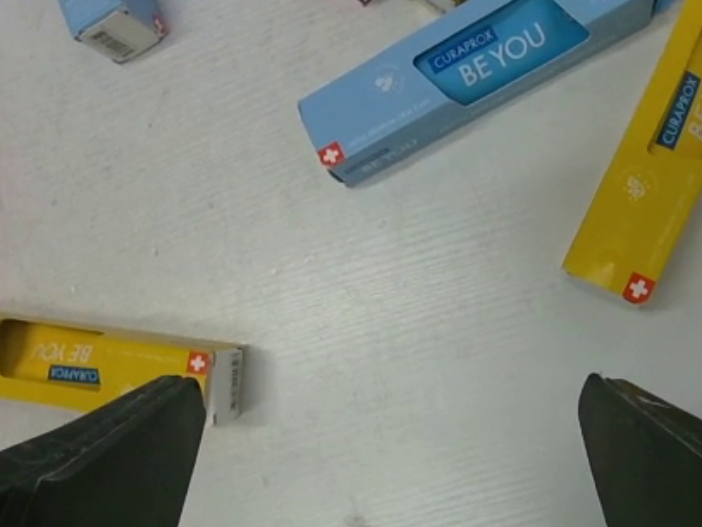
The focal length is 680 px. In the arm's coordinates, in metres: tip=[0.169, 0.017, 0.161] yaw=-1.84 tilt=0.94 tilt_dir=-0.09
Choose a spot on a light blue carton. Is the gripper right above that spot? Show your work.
Light blue carton: at (489, 52)
Spot straight below the gripper: (468, 349)
Offset right in the picture ≈ 0.012 m
Offset up in the picture ≈ 0.129 m
Picture right, in the arm's axes = (cos(yaw), sin(yaw)) = (cos(-1.84), sin(-1.84)) = (-0.266, -0.964)
Picture up, in the arm's axes = (-sin(yaw), cos(yaw)) = (0.964, -0.266)
Move = offset right * picture right + offset up * picture up = 0.012 * (-0.266, -0.964) + 0.129 * (0.964, -0.266) = (0.121, -0.046) m
New position = tip + move = (0.169, 0.017) + (0.121, -0.046) = (0.290, -0.029) m
Length of the move = sqrt(0.121^2 + (-0.046)^2) = 0.129 m
Lined up (within 0.02 m)? 0.129 >= 0.02, so no
